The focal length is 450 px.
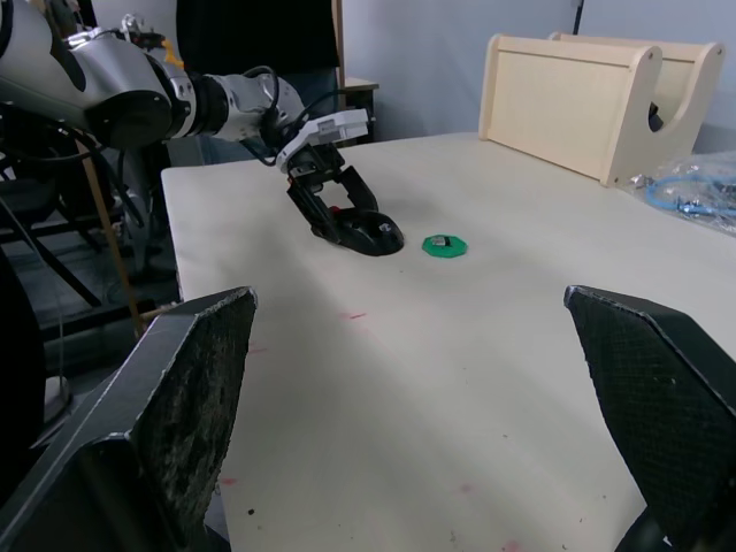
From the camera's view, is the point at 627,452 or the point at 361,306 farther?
the point at 361,306

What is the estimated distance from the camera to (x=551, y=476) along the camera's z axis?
24.7cm

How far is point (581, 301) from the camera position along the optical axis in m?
0.099

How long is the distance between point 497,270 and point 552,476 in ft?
0.755

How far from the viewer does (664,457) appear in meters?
0.070

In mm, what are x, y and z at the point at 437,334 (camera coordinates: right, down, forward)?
(57, 48, 357)

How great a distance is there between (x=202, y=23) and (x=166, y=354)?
1022mm

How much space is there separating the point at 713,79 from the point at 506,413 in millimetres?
619

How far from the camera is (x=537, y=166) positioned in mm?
744

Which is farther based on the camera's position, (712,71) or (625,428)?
(712,71)

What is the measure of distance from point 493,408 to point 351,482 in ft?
0.343

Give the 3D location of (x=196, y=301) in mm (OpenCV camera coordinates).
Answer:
(-33, 6, 89)

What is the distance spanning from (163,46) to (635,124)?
59.1 cm

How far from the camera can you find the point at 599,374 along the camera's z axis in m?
0.091

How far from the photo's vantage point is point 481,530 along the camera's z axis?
22.2 cm

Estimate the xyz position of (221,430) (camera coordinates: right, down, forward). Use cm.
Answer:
(-2.5, 2.7, 7.9)

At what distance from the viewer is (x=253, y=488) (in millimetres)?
242

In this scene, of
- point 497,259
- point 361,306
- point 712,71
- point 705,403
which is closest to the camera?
point 705,403

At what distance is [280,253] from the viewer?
47.2 cm

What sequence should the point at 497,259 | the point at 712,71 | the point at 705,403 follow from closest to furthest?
the point at 705,403
the point at 497,259
the point at 712,71

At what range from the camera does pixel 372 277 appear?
43.3 cm

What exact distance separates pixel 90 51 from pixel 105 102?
3.9cm

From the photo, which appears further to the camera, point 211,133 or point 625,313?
point 211,133
